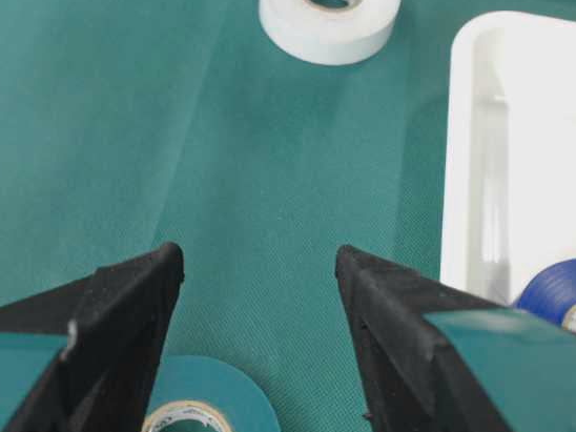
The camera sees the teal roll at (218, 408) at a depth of 25 centimetres.
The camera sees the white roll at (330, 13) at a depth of 35 centimetres.
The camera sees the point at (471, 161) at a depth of 29 centimetres.
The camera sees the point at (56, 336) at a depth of 8 centimetres.
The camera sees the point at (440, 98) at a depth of 36 centimetres.
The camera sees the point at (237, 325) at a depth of 29 centimetres.
